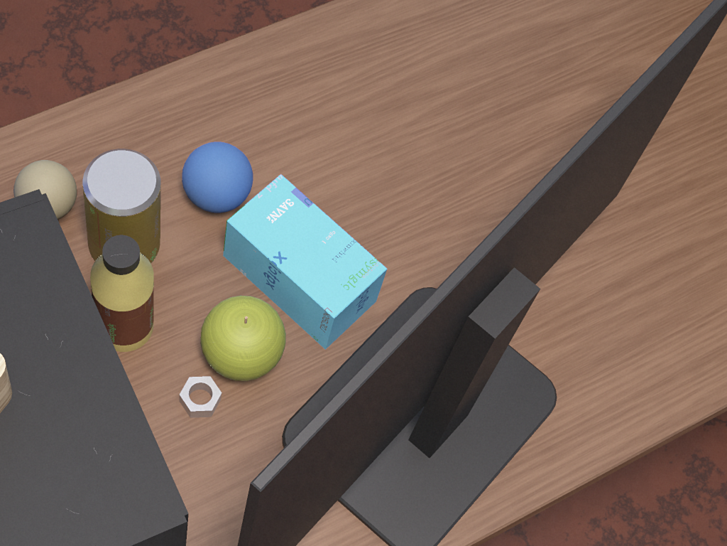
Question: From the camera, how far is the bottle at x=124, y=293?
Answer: 1.18 m

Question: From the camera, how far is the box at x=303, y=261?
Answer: 1.26 m

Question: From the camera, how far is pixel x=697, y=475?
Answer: 1.97 m

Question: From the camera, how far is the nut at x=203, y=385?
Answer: 1.26 m

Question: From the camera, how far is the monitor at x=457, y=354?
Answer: 1.08 m

